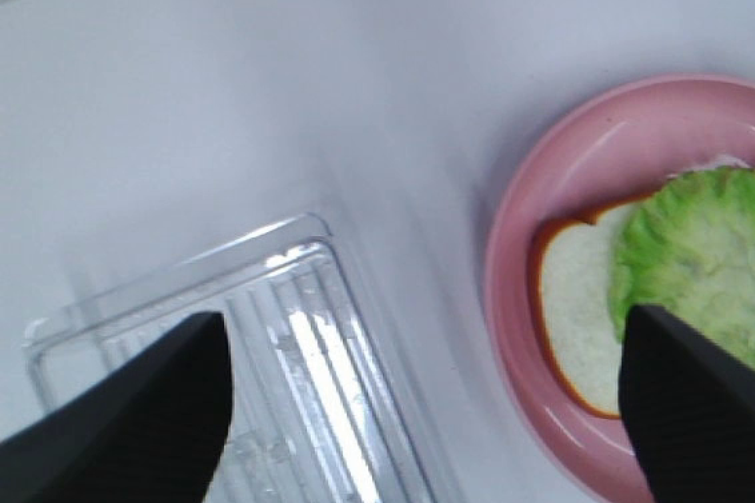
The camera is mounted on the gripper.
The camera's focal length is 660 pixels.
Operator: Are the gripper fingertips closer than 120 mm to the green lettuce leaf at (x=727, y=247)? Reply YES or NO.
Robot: NO.
